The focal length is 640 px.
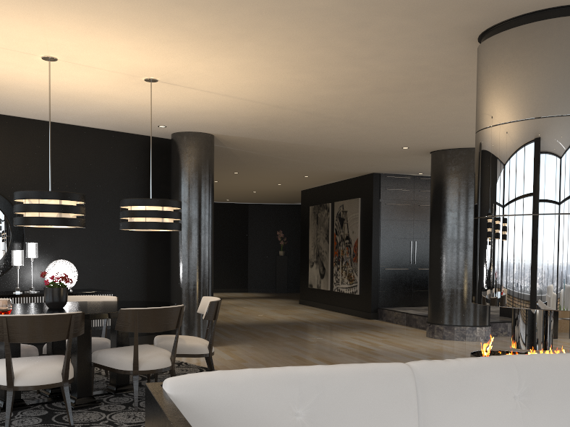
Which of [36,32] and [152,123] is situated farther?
[152,123]

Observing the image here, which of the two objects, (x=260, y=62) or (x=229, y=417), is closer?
(x=229, y=417)

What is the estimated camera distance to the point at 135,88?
6.05 metres

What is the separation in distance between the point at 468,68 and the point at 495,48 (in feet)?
3.39

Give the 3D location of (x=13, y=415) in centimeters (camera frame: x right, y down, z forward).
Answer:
(-200, 148, 456)

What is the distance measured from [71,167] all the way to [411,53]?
4.52 metres

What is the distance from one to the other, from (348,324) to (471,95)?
5665 mm

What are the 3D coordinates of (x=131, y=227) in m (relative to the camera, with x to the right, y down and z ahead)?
(-1.30, 0.12, 5.42)

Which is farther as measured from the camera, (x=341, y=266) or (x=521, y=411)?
(x=341, y=266)

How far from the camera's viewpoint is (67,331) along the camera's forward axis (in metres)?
4.33

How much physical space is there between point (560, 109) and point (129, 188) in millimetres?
5620

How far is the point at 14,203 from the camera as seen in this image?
7244 millimetres

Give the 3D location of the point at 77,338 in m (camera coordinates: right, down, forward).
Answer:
(-1.60, 0.96, 4.84)

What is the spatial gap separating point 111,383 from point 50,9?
2.99m

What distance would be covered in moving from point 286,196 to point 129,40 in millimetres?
12638

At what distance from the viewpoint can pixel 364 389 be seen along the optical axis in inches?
92.0

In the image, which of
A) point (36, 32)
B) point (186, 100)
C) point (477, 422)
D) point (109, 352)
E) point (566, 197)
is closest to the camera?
point (477, 422)

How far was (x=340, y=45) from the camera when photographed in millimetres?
4783

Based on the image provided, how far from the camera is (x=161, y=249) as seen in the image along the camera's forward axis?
27.8 ft

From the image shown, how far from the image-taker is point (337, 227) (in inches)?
524

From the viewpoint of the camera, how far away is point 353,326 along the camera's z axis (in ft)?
34.7

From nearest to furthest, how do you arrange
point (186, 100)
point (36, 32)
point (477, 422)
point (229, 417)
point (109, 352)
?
point (229, 417)
point (477, 422)
point (36, 32)
point (109, 352)
point (186, 100)

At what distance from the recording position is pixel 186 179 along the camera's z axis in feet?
26.6
